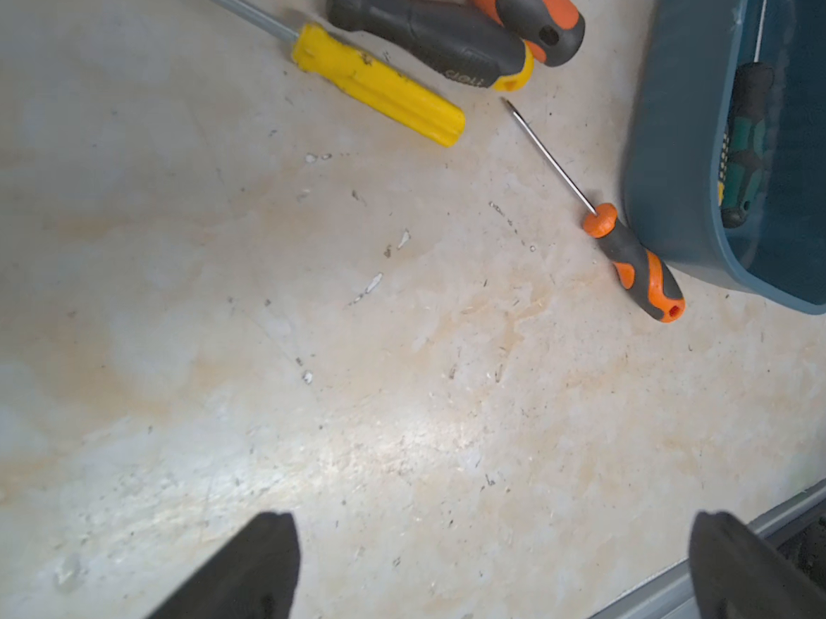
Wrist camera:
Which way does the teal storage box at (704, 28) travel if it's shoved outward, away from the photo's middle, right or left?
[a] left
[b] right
b
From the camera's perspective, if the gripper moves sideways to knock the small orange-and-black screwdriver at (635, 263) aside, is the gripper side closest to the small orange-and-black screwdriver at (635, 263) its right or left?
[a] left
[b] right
b
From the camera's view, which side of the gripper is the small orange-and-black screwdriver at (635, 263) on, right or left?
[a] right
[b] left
a
